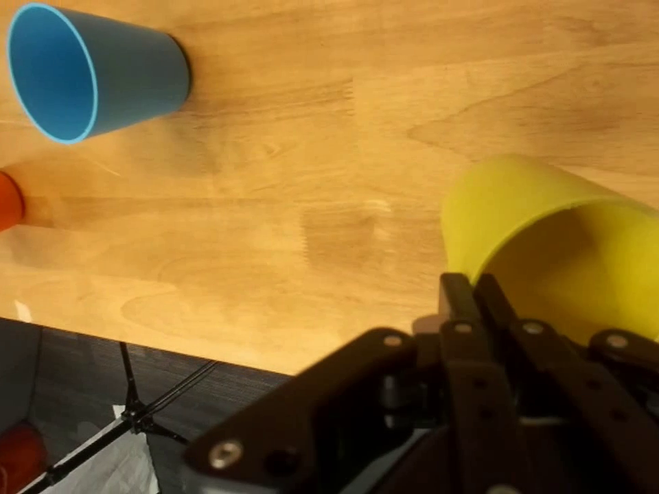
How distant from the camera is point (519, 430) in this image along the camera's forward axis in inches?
3.21

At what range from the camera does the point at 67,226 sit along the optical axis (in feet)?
1.644

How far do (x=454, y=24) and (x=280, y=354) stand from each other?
0.902 feet

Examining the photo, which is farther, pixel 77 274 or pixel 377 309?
pixel 77 274

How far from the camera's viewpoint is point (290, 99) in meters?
0.328

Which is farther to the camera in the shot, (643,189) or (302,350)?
(302,350)

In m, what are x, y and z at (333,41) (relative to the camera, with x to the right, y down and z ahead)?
(0.003, -0.122, 0.300)

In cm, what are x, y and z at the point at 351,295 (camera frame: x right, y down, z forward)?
(1.6, 3.4, 35.6)

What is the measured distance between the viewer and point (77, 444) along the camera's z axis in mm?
2271

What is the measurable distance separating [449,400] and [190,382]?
1.527m

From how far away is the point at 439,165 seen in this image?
0.953ft

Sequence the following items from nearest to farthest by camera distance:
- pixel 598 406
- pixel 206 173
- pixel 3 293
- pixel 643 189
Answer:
1. pixel 598 406
2. pixel 643 189
3. pixel 206 173
4. pixel 3 293

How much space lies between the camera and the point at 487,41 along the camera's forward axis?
0.255m

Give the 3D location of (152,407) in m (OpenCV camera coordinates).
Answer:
(-0.506, 0.462, 1.500)

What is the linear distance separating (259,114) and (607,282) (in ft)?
0.802

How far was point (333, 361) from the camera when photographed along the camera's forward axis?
11.3 centimetres

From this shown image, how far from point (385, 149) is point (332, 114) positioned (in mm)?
41

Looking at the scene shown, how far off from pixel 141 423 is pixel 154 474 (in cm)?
69.1

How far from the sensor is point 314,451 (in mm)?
89

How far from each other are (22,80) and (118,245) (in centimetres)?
17.3

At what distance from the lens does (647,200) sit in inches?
9.44

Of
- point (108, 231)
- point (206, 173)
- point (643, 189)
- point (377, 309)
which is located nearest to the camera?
point (643, 189)

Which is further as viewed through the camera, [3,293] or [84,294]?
[3,293]
